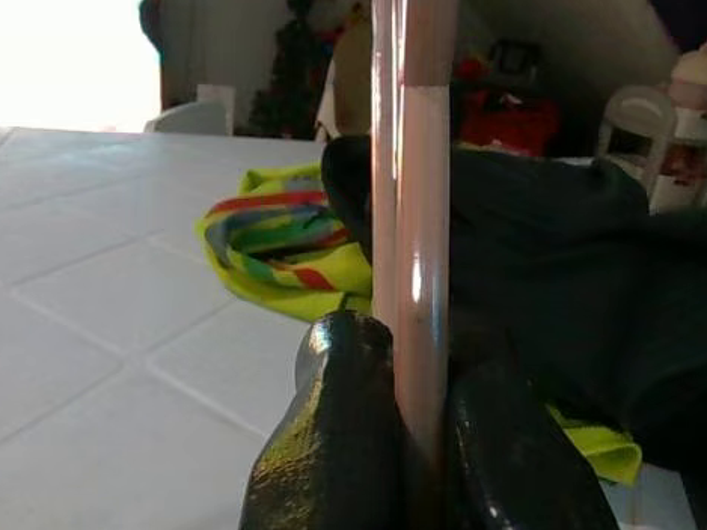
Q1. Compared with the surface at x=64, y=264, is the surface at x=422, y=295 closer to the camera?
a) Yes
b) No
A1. a)

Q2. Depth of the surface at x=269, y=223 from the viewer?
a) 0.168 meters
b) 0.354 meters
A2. b)

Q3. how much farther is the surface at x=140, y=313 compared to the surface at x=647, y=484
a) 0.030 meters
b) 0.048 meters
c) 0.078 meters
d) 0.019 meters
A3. c)

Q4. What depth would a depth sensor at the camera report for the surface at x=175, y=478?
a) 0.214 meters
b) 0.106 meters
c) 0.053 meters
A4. a)

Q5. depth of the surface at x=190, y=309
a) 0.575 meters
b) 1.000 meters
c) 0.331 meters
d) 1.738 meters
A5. c)

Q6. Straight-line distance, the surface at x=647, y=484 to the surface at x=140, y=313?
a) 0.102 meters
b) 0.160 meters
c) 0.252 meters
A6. c)

